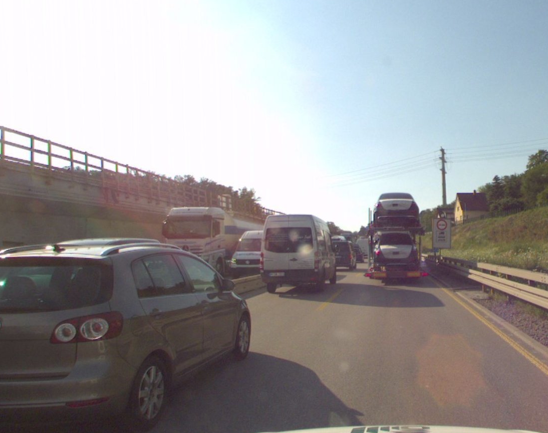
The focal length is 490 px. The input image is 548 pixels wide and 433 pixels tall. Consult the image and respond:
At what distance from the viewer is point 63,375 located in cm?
355

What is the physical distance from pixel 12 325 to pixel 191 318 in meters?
1.86

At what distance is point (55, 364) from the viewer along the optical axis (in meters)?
3.48

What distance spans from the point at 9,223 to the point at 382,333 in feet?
69.2

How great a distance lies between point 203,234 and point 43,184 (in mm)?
7148

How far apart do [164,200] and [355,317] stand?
27874mm

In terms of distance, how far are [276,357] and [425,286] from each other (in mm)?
12041

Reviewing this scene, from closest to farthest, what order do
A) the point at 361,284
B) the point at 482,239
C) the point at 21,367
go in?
the point at 21,367, the point at 361,284, the point at 482,239

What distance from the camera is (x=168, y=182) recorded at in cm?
3692

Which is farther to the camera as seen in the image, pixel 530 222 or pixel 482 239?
pixel 482 239

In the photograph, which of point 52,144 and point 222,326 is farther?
point 52,144

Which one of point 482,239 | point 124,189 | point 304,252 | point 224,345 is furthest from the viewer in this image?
point 482,239

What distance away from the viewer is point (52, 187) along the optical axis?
25714 millimetres

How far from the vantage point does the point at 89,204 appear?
92.8ft

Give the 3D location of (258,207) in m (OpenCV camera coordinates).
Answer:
(-1.15, -0.98, 59.08)

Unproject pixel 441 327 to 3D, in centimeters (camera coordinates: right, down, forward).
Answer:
(311, 203, 843)

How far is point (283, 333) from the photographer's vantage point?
346 inches

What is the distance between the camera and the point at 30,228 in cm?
2594

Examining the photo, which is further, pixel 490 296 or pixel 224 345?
pixel 490 296

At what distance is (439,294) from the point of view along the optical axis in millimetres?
14240

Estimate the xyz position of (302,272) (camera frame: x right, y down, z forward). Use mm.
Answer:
(1021, 1767, 15383)

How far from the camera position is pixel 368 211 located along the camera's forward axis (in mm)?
22962

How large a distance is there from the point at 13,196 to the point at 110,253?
20.9m
